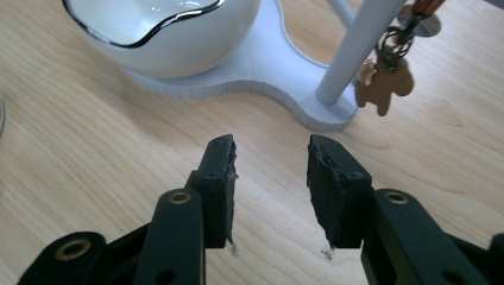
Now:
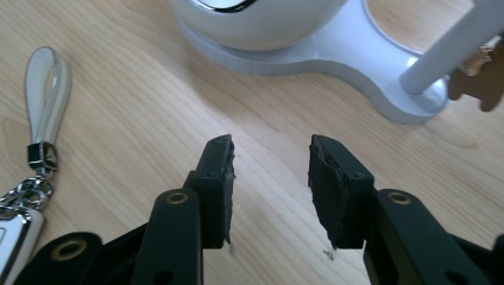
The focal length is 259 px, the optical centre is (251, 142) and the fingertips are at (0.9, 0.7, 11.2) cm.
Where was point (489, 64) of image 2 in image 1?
[376, 75]
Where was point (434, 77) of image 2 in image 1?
[340, 88]
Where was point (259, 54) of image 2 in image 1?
[185, 79]
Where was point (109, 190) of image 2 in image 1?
[42, 219]
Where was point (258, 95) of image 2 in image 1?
[188, 117]
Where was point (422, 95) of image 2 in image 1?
[336, 105]
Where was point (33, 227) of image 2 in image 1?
out of view
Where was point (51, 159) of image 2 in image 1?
out of view
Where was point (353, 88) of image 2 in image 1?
[276, 103]
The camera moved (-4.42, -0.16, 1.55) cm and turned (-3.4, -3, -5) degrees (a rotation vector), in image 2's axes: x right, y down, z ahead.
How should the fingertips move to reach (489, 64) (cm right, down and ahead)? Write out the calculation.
Match in image 1: (376, 75)
Lens distortion: small
Without the rotation = (376, 75) rotated by (3.4, 3, 5) degrees = (402, 69)
Shift in x = 402 - 489 = -87 px
Pixels from centre = 402 - 251 = 151 px
Depth = (focal length × move right - pixels from centre × move ahead) / shift = (259 × (-4.42) - 151 × 1.55) / (-87) = (-1144.78 - 234.05) / (-87) = -1378.83 / (-87) = 15.8 cm
Right of the camera = (x - centre x) × depth / focal length = (489 - 251) × 15.8 / 259 = 14.5 cm
Down from the camera = (y - centre y) × depth / focal length = (64 - 142) × 15.8 / 259 = -4.8 cm
Offset = (right, down, depth) - fingertips = (14.5, -4.8, 15.8) - (0.9, 0.7, 11.2) = (13.6, -5.5, 4.6) cm
Between the fingers? no
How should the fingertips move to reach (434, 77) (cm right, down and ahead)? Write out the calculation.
Match in image 1: (340, 88)
Lens distortion: small
Without the rotation = (340, 88) rotated by (3.4, 3, 5) degrees = (362, 79)
Shift in x = 362 - 434 = -72 px
Pixels from centre = 362 - 251 = 111 px
Depth = (focal length × move right - pixels from centre × move ahead) / shift = (259 × (-4.42) - 111 × 1.55) / (-72) = (-1144.78 - 172.05) / (-72) = -1316.83 / (-72) = 18.3 cm
Right of the camera = (x - centre x) × depth / focal length = (434 - 251) × 18.3 / 259 = 12.9 cm
Down from the camera = (y - centre y) × depth / focal length = (77 - 142) × 18.3 / 259 = -4.6 cm
Offset = (right, down, depth) - fingertips = (12.9, -4.6, 18.3) - (0.9, 0.7, 11.2) = (12.0, -5.3, 7.1) cm
Between the fingers? no
